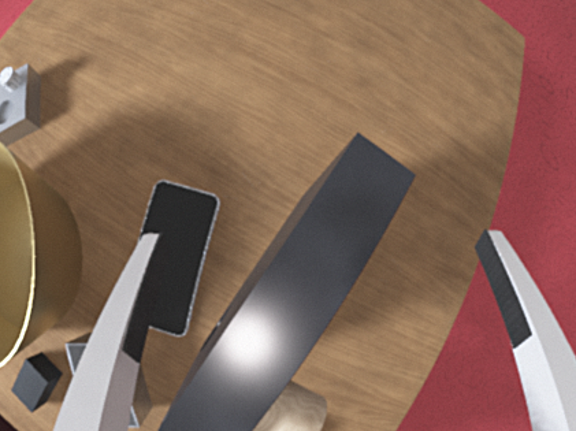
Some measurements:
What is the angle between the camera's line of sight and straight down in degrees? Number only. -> 10
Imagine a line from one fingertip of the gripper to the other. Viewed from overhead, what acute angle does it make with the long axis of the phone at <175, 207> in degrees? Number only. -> 76
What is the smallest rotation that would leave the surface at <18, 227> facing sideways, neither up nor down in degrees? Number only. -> 90
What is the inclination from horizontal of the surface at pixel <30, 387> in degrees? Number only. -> 0
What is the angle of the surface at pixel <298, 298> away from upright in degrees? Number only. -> 90
